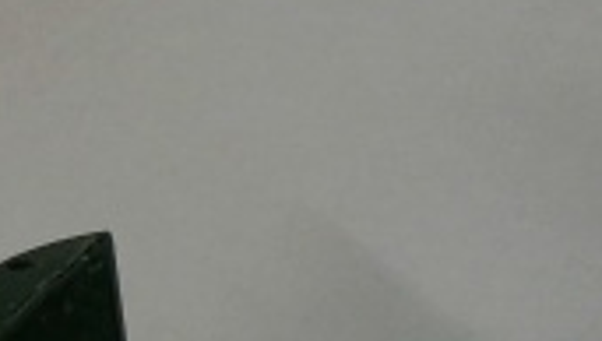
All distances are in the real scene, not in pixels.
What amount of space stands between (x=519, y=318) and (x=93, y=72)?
0.357ft

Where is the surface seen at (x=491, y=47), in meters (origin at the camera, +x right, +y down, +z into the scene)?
(0.039, -0.025, 0.155)

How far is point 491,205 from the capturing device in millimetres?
134

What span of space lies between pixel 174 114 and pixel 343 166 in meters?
0.040

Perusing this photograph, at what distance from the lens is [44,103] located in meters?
0.177

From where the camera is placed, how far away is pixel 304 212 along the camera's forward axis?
0.471 ft

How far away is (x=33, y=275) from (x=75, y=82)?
4.08 inches

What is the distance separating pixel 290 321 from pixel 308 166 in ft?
0.105

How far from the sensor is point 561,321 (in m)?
0.119

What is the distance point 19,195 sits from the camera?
6.44 inches

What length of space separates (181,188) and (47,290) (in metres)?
0.076

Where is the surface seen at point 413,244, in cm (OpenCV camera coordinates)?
(2.0, 1.3, 13.4)

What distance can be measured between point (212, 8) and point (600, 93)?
0.089 m

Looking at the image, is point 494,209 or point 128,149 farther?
point 128,149

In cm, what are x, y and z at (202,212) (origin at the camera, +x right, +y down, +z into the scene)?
(-1.8, 0.8, 15.0)

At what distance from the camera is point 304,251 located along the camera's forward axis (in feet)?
0.455

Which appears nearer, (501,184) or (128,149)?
(501,184)

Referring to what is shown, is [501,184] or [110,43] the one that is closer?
[501,184]

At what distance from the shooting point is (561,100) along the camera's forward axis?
0.143 metres

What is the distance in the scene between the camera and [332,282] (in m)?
0.134

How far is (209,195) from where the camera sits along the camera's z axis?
151mm
